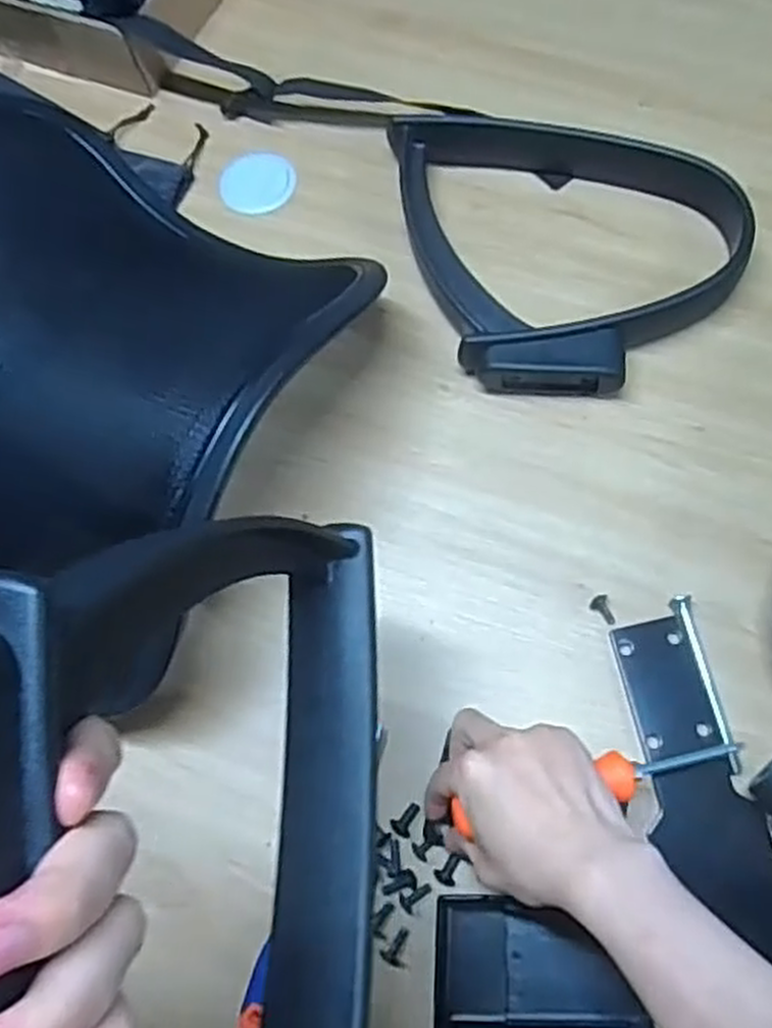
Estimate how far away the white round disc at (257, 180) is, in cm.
73.0
